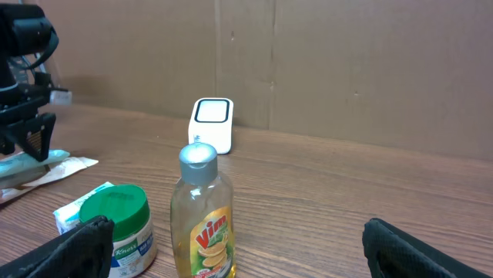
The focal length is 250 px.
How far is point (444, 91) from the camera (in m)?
0.493
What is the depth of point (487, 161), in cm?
51.2
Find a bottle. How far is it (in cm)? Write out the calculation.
Pixel: (202, 230)
Edges: (171, 211), (232, 209)
Apparent size = √((232 - 171)² + (211 - 209)²) = 61 px
Physical size ≈ 5.3 cm
Distance = focal length · physical size / apparent size = 250 · 5.3 / 61 = 21.7 cm
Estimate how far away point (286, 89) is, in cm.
60.0
